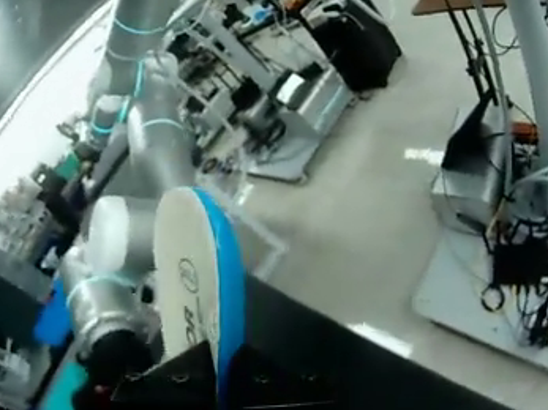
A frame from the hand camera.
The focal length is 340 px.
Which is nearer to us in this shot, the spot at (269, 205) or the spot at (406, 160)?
The spot at (406, 160)
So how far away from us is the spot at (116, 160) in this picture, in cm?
~243 cm
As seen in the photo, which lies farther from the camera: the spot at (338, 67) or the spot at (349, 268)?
The spot at (338, 67)
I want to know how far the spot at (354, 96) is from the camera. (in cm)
~214 cm
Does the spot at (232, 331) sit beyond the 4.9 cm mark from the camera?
Yes
